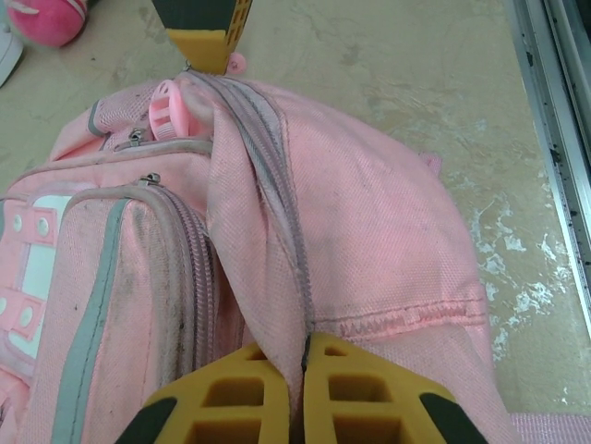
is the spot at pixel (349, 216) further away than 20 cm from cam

no

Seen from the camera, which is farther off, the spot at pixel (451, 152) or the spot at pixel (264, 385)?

the spot at pixel (451, 152)

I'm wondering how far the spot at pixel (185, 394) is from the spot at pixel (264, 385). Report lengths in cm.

1.4 cm

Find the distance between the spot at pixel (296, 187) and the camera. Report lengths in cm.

11.0 cm

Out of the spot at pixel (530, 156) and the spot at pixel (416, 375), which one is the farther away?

the spot at pixel (530, 156)

